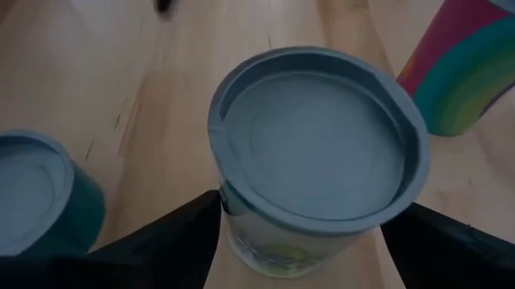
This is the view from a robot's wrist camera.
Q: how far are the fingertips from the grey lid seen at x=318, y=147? 1.3 inches
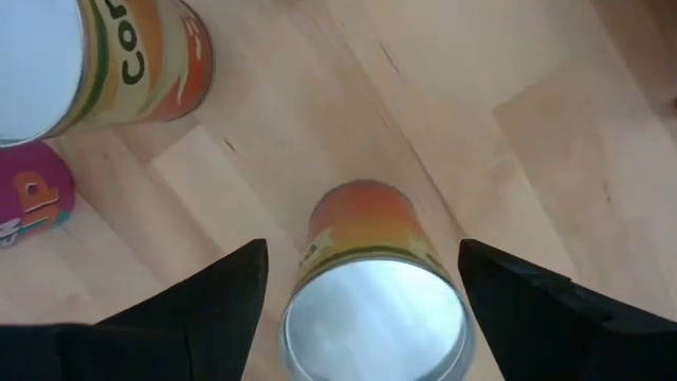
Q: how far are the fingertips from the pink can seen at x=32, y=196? 7.5 inches
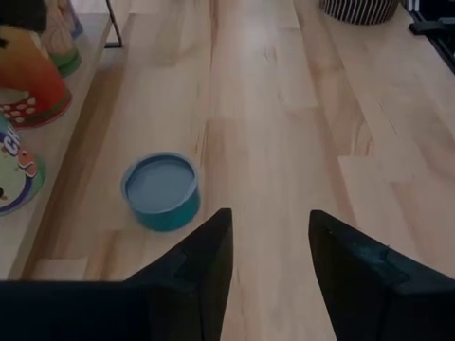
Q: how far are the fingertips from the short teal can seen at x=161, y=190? 6.7 inches
